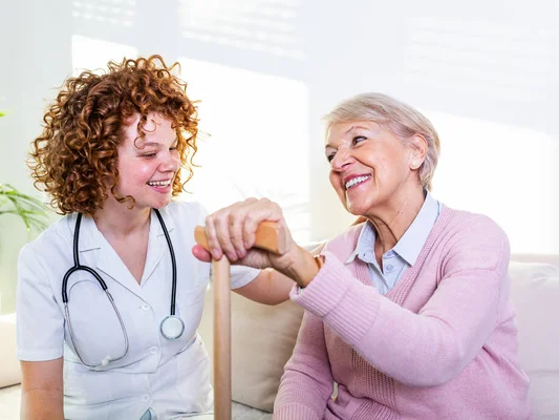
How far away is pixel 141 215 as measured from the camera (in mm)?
1757

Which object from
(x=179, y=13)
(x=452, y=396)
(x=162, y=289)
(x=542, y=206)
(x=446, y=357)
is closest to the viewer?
(x=446, y=357)

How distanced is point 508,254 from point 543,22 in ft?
3.49

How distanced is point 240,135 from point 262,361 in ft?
3.85

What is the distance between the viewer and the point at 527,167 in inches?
83.2

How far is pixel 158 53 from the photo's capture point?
317 centimetres

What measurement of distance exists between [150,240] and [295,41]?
124 cm

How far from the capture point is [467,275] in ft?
4.05

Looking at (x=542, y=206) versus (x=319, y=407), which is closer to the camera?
(x=319, y=407)

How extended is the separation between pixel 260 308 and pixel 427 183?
731 millimetres

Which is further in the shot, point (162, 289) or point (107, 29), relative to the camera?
point (107, 29)

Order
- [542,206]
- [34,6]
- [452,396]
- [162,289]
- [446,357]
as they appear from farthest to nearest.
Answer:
[34,6]
[542,206]
[162,289]
[452,396]
[446,357]

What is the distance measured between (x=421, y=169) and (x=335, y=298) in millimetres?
660

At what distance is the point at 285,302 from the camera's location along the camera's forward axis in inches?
79.0

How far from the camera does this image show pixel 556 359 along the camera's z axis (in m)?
1.60

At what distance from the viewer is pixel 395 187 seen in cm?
152

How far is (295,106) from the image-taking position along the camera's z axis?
8.70 feet

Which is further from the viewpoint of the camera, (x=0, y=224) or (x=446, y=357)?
(x=0, y=224)

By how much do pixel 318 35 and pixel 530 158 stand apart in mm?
941

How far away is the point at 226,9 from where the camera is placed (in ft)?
9.56

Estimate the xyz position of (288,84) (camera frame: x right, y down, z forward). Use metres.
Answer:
(0.04, -0.51, 2.67)

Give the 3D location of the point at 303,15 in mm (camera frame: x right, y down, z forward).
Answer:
(95, -767, 2601)

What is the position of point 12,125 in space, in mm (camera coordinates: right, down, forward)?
(-1553, -490, 3815)
